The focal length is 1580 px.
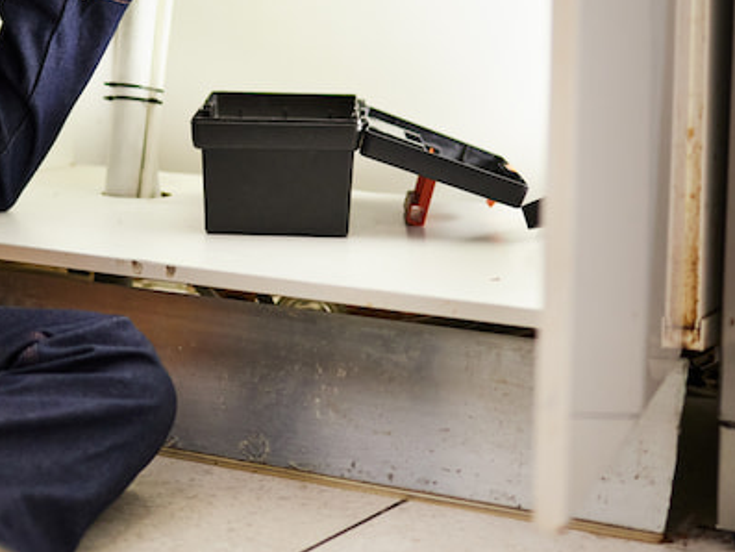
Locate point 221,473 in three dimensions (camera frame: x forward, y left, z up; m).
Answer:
(1.44, 0.13, -0.18)

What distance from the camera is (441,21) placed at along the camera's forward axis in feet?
6.19

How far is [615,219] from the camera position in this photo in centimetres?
93

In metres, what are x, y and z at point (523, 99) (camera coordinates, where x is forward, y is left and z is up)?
(1.85, -0.18, 0.21)

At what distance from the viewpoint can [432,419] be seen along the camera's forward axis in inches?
54.8

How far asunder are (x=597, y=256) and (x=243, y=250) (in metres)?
0.63

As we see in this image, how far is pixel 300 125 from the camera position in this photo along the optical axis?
153cm

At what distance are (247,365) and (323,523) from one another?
0.20 metres

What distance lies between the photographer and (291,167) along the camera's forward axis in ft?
5.05

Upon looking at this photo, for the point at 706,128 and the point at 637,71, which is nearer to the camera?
the point at 637,71

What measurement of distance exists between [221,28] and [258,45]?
6cm

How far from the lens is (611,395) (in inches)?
38.2

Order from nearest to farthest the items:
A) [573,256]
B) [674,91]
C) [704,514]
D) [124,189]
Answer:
1. [573,256]
2. [674,91]
3. [704,514]
4. [124,189]

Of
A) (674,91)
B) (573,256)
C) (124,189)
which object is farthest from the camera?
(124,189)

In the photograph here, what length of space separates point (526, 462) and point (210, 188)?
0.40 metres

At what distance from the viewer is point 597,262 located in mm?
868

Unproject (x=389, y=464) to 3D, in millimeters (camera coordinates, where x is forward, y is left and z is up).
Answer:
(1413, -18, -163)

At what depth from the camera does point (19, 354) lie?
120 cm

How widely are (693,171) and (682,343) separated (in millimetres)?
132

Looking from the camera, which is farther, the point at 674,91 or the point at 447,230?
the point at 447,230

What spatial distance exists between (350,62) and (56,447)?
923 mm

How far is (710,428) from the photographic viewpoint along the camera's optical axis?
1643 mm

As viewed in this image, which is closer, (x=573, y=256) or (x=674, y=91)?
(x=573, y=256)
